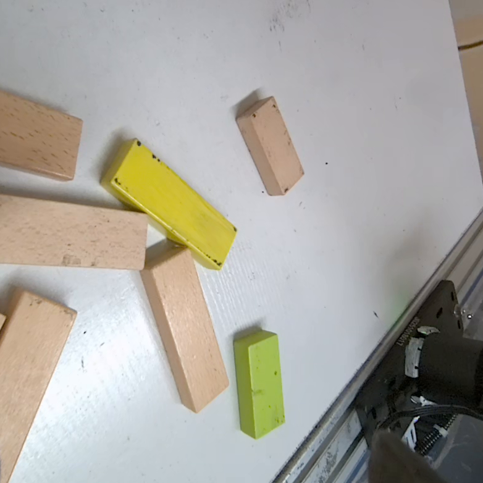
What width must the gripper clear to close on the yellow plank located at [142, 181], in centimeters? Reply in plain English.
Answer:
The physical width of the yellow plank located at [142, 181] comes out to 2.8 centimeters.
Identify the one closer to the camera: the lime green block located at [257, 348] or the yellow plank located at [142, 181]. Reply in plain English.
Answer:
Between the lime green block located at [257, 348] and the yellow plank located at [142, 181], the one that comes first in depth is the yellow plank.
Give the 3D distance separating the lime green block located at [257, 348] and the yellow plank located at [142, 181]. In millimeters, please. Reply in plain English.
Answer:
The actual distance between the lime green block located at [257, 348] and the yellow plank located at [142, 181] is close to 132 millimeters.
